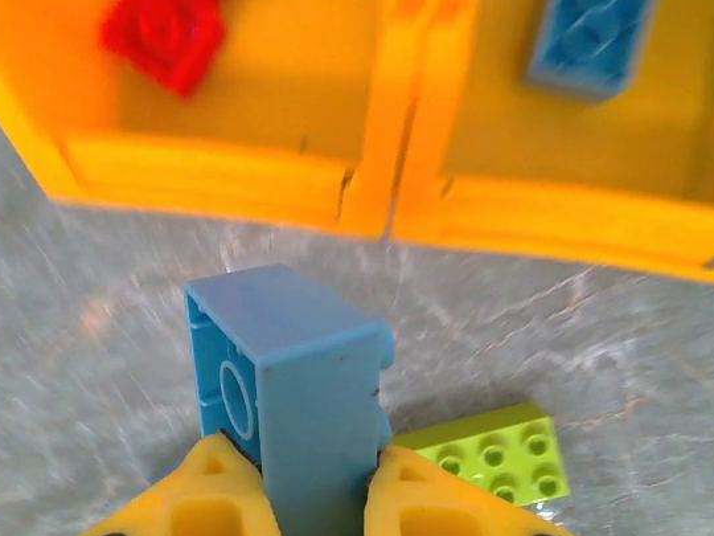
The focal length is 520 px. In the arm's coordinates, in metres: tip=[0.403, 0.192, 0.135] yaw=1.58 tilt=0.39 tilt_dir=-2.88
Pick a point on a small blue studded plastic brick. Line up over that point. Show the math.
Small blue studded plastic brick: pixel (288, 365)
Going straight down, the gripper lands at: (357, 347)
Offset right in the picture ≈ -0.003 m
Offset up in the picture ≈ 0.026 m, ignoring height (the point only appears below the landing spot because of the viewpoint)
Picture right, in the arm's axes = (cos(yaw), sin(yaw)) = (cos(1.58), sin(1.58)) = (-0.009, 1.000)
Picture up, in the arm's axes = (-sin(yaw), cos(yaw)) = (-1.000, -0.009)
Move = offset right × picture right + offset up × picture up = -0.003 × (-0.009, 1.000) + 0.026 × (-1.000, -0.009) = (-0.026, -0.003) m
Target = tip + move = (0.403, 0.192) + (-0.026, -0.003) = (0.377, 0.189) m
Distance to move = √((-0.026)² + (-0.003)²) = 0.026 m
Lined up before the move (within 0.02 m)? 0.026 ≥ 0.02, so no
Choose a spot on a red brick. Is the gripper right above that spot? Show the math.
Red brick: pixel (163, 29)
Going straight down, the gripper lands at: (357, 347)
Offset right in the picture ≈ -0.067 m
Offset up in the picture ≈ 0.116 m
Picture right, in the arm's axes = (cos(yaw), sin(yaw)) = (cos(1.58), sin(1.58)) = (-0.009, 1.000)
Picture up, in the arm's axes = (-sin(yaw), cos(yaw)) = (-1.000, -0.009)
Move = offset right × picture right + offset up × picture up = -0.067 × (-0.009, 1.000) + 0.116 × (-1.000, -0.009) = (-0.115, -0.068) m
Target = tip + move = (0.403, 0.192) + (-0.115, -0.068) = (0.288, 0.124) m
Distance to move = √((-0.115)² + (-0.068)²) = 0.134 m
Lined up (within 0.02 m)? 0.134 ≥ 0.02, so no
